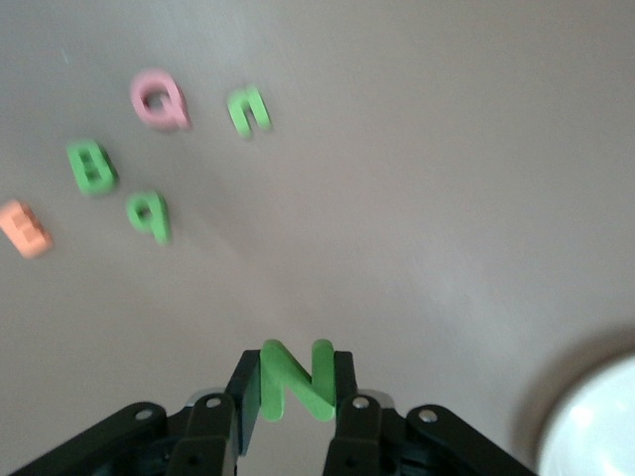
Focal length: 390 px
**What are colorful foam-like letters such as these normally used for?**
They are normally used to help children learn the alphabet and spell words.

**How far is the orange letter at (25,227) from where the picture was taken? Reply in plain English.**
Approximately 26.5 centimeters.

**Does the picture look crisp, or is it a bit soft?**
A bit soft and blurry

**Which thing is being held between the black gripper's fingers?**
A green letter N

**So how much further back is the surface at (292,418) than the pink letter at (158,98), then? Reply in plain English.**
Estimated 5.2 centimeters.

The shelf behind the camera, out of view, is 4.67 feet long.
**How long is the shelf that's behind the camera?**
The shelf is 4.67 feet long.

